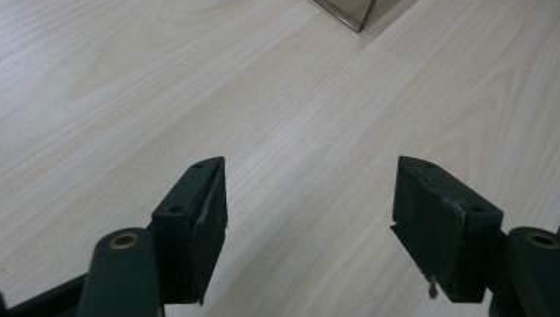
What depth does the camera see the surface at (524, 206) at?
6.5 inches
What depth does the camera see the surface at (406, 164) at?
3.8 inches
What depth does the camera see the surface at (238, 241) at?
5.6 inches
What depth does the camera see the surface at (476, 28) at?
9.1 inches
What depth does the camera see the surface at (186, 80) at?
7.2 inches
